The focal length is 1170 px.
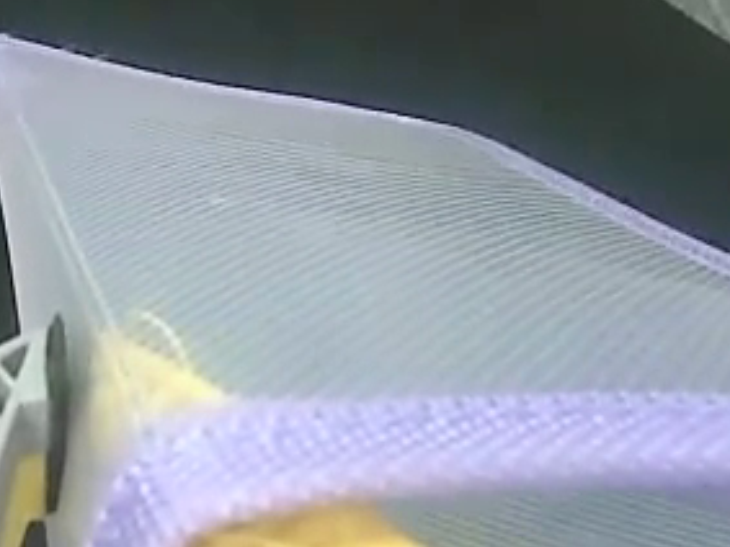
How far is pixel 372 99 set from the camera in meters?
0.350

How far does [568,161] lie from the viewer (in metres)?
0.369

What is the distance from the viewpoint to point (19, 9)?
0.314m

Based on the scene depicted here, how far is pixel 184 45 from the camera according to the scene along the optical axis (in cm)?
33.1

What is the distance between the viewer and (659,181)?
380 millimetres

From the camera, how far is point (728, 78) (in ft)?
1.326

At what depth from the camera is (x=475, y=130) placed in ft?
1.182

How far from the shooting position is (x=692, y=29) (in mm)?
406

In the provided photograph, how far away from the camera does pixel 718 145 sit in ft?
1.289
